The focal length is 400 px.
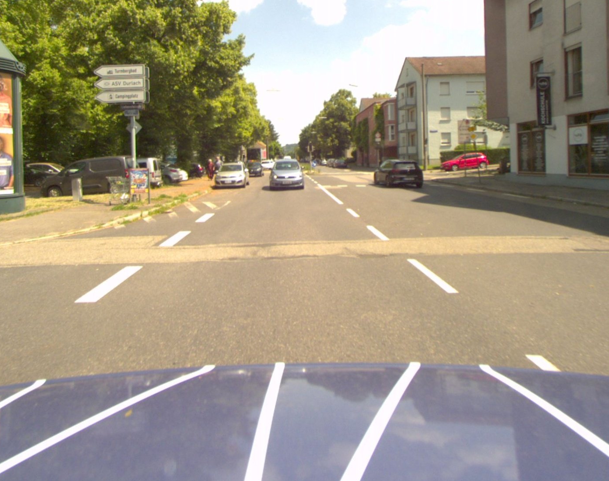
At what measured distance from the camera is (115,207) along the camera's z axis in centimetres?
1394

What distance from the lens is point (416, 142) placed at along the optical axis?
45.2m

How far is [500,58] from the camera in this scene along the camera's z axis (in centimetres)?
2047

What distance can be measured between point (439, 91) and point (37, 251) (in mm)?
42832

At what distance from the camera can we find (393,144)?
52.0m

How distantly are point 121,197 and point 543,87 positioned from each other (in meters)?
18.9

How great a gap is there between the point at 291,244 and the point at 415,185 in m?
12.2

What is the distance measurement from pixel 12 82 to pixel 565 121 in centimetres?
2060

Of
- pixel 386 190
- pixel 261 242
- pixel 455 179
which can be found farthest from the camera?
pixel 455 179

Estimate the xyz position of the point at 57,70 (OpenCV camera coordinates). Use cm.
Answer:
(-1991, -1351, 2904)

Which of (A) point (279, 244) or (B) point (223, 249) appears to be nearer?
(B) point (223, 249)

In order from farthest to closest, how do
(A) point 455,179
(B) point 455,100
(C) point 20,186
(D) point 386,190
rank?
(B) point 455,100 > (A) point 455,179 > (D) point 386,190 > (C) point 20,186

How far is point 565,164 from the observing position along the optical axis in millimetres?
17470

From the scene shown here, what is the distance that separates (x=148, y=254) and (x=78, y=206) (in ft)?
25.4

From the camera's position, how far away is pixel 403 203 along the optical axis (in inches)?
619

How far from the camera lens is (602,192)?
1587 cm

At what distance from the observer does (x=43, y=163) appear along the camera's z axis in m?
31.6

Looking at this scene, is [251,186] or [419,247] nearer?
[419,247]

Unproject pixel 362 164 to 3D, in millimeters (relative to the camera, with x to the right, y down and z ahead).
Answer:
(9527, -12709, 65748)

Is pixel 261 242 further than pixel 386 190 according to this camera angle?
No

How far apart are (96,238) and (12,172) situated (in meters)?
4.09

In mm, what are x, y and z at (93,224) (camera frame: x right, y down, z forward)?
(-5768, -453, 10659)

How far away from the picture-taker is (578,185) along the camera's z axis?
55.6 ft
